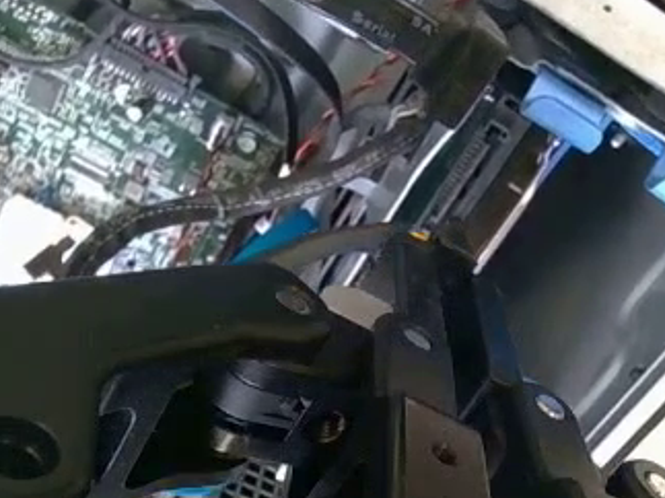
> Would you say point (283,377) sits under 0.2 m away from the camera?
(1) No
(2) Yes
(2) Yes
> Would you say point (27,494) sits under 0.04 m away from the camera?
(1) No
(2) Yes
(1) No
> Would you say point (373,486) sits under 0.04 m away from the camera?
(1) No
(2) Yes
(1) No
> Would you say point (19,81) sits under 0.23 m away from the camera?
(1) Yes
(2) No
(2) No
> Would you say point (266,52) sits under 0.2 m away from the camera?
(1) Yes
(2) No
(2) No
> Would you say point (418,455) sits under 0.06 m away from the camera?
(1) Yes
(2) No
(2) No
